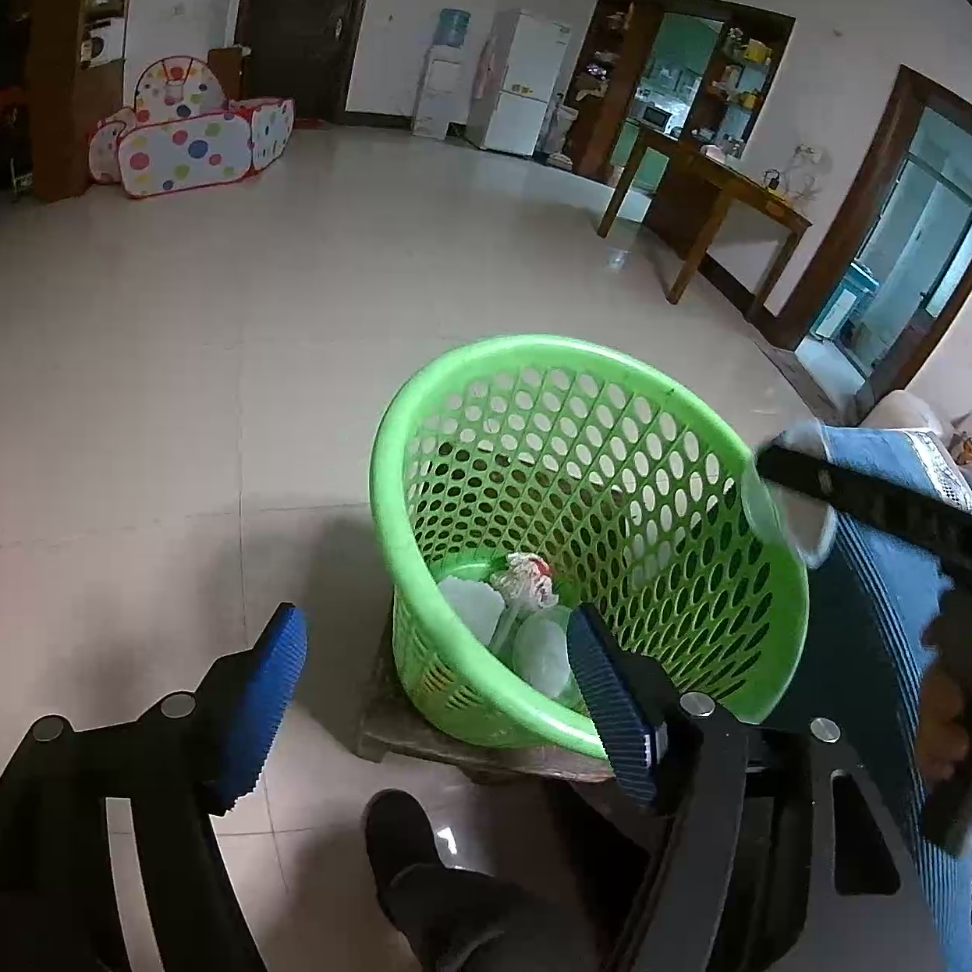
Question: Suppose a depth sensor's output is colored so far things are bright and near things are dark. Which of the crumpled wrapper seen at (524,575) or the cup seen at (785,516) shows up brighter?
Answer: The crumpled wrapper.

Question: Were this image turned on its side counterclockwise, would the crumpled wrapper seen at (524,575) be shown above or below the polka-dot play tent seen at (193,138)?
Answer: Above.

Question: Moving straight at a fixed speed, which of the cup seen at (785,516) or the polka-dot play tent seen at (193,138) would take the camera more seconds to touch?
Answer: The polka-dot play tent.

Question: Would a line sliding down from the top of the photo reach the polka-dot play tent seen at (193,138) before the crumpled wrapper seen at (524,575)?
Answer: Yes.

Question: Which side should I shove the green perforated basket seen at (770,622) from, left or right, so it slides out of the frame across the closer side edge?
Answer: Left.

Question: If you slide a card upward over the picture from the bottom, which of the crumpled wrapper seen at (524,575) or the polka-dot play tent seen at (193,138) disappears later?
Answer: The polka-dot play tent.

